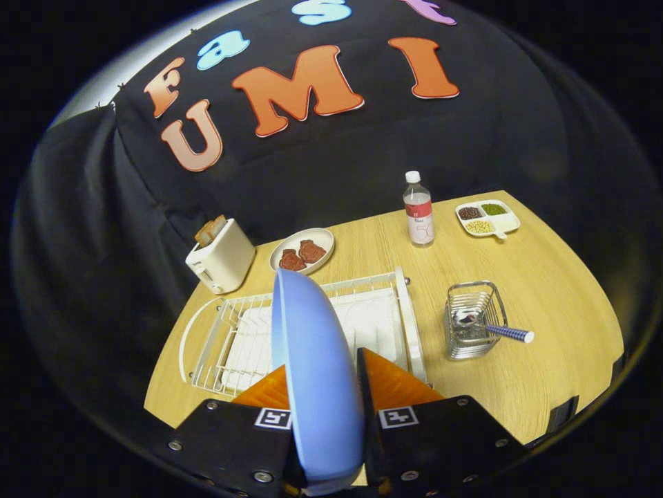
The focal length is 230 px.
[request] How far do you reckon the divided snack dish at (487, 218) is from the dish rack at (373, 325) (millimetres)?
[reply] That's roughly 405 millimetres.
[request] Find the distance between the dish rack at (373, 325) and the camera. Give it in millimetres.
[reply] I'd estimate 365 millimetres.
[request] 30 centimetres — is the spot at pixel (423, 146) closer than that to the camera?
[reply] no
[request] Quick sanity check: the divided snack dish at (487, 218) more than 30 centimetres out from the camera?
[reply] yes
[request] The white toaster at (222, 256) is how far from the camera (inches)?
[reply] That's 21.6 inches.
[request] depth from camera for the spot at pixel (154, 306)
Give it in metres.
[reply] The depth is 0.764 metres.
